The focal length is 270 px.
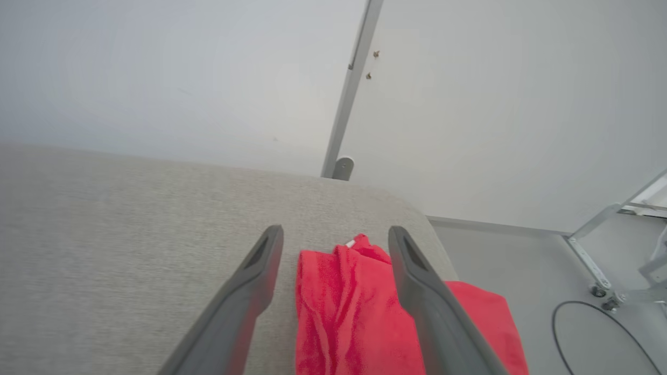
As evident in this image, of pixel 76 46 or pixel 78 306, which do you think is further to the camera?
pixel 76 46

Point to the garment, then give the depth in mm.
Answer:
[344,312], 172 mm

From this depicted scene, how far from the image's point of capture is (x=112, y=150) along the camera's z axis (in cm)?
45.6

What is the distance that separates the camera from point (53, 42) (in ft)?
1.163

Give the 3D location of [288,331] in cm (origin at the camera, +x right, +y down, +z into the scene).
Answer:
(-3.4, 10.9, 19.4)

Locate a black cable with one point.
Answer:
[553, 325]

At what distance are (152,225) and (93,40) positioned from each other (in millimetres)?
308

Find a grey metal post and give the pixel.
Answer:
(349, 86)

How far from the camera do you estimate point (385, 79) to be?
48.9 cm

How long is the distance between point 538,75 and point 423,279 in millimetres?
617

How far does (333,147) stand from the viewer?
507mm

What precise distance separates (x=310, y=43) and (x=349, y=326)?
0.379m

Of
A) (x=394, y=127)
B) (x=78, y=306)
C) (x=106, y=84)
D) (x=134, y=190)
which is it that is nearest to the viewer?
(x=78, y=306)

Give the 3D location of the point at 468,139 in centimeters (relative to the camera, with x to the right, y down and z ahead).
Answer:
(29.3, -10.5, 58.7)

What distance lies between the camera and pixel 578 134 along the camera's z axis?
24.37 inches

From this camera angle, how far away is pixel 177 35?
14.62 inches

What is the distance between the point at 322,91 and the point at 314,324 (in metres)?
0.367

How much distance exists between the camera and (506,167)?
0.652 meters

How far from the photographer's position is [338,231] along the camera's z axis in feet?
0.972

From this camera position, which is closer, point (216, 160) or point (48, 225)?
point (48, 225)
